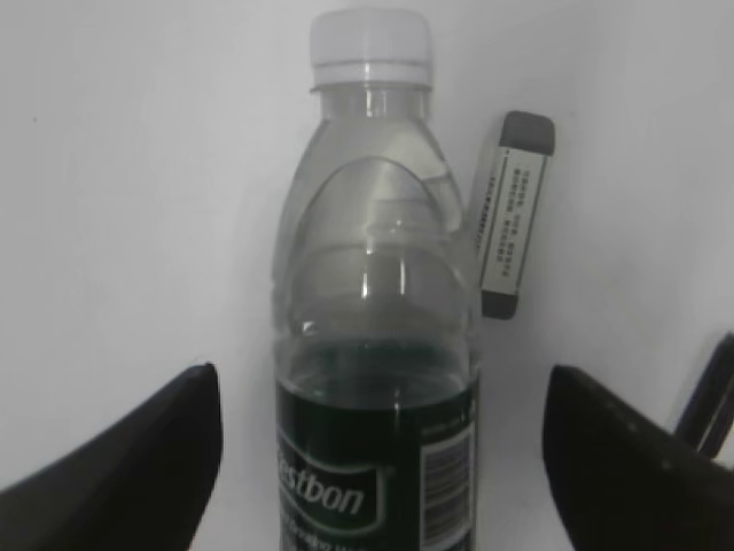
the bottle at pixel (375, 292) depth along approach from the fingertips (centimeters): 3.1
